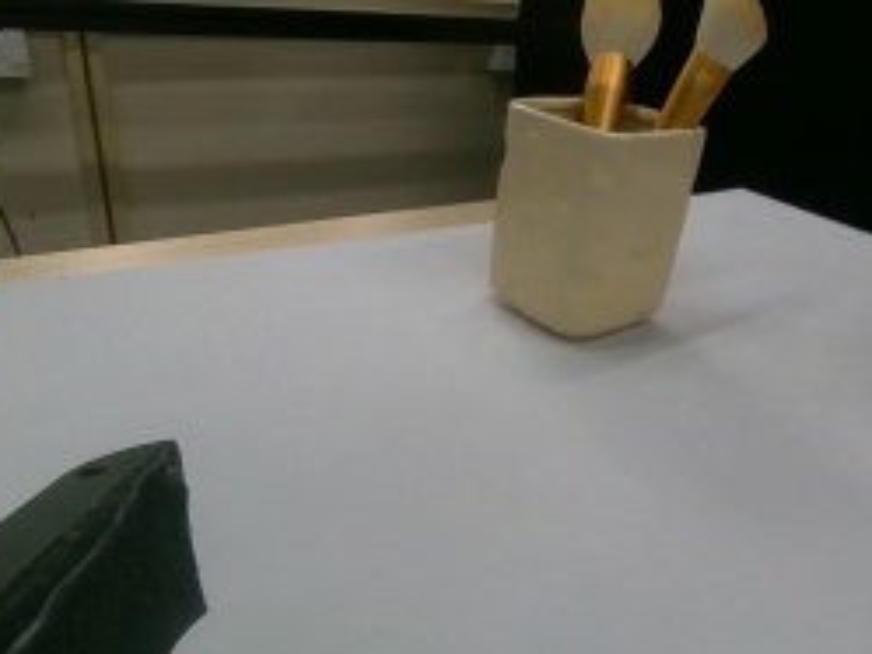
A grasp on the cup requires a jaw opening of about 9.5 centimeters.
